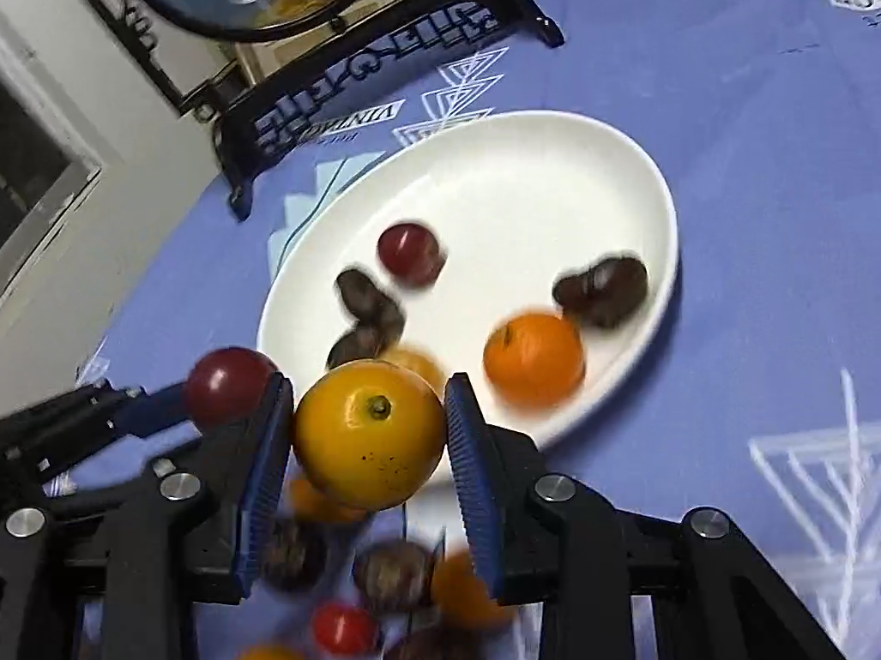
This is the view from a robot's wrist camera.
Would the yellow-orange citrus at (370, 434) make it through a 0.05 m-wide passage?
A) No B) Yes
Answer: B
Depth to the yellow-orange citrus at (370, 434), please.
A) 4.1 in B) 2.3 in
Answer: A
